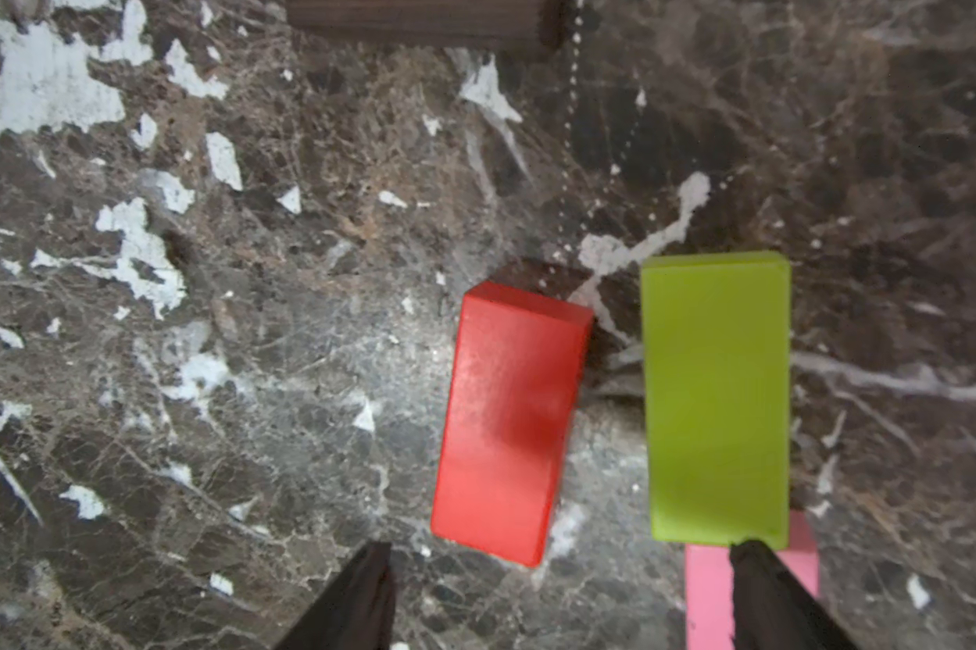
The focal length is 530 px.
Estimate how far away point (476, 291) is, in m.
0.122
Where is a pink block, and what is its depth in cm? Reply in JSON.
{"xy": [709, 641], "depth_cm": 12.5}
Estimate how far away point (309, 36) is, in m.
0.131
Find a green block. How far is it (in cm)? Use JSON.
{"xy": [716, 396], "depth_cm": 11.2}
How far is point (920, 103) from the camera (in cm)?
10.8
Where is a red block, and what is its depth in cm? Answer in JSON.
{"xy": [509, 421], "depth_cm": 12.2}
